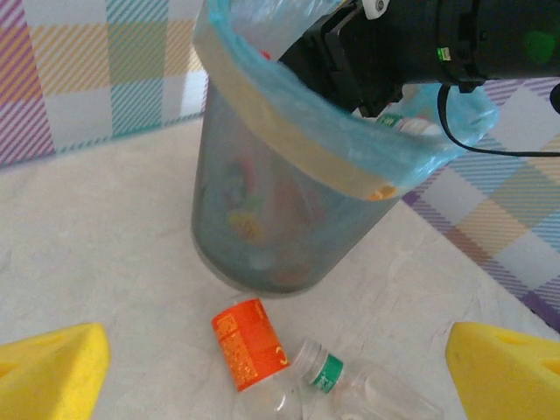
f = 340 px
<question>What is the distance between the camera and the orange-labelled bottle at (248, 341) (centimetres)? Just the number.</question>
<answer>33.4</answer>
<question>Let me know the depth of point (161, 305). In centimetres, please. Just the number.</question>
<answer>38.9</answer>
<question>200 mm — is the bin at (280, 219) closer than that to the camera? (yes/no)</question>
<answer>No.</answer>
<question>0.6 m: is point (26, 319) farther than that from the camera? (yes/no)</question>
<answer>No.</answer>
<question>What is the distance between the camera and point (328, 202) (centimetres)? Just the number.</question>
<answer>28.5</answer>
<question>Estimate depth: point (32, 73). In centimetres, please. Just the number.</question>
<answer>40.7</answer>
